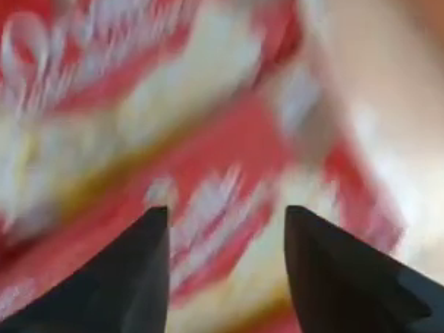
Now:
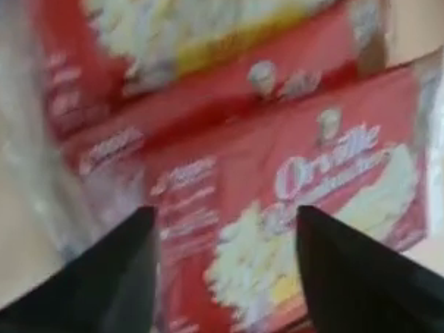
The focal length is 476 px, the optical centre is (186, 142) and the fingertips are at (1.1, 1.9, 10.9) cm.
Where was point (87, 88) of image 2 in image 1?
out of view
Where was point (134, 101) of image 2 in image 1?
[23, 249]
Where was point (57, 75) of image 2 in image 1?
out of view
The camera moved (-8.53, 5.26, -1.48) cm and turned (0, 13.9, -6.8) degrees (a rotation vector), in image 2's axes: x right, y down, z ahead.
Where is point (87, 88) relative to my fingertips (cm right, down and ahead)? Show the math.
In image 1: out of view, so can't triangulate
Depth: about 15.4 cm
Right of the camera = (x - centre x) * depth / focal length = (87 - 186) * 15.4 / 476 = -3.2 cm
Down from the camera = (y - centre y) * depth / focal length = (88 - 142) * 15.4 / 476 = -1.7 cm
From the fingertips = (right, down, depth) - fingertips = (-3.2, -1.7, 15.4) - (1.1, 1.9, 10.9) = (-4.3, -3.6, 4.5) cm
Between the fingers? no
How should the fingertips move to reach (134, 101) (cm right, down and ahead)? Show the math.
In image 1: (23, 249)
Lens distortion: small
With the camera's turn undone = (23, 249) rotated by (0, -13.9, 6.8) degrees = (-134, 233)
Parallax in x = -134 - 134 = -268 px
Pixels from centre = -134 - 186 = -320 px
Depth = (focal length * move right - pixels from centre * move ahead) / parallax = (476 * (-8.53) - (-320) * (-1.48)) / (-268) = (-4060.28 - 473.6) / (-268) = -4533.88 / (-268) = 16.9 cm
Right of the camera = (x - centre x) * depth / focal length = (134 - 186) * 16.9 / 476 = -1.8 cm
Down from the camera = (y - centre y) * depth / focal length = (101 - 142) * 16.9 / 476 = -1.5 cm
From the fingertips = (right, down, depth) - fingertips = (-1.8, -1.5, 16.9) - (1.1, 1.9, 10.9) = (-2.9, -3.4, 6.0) cm
Between the fingers? no
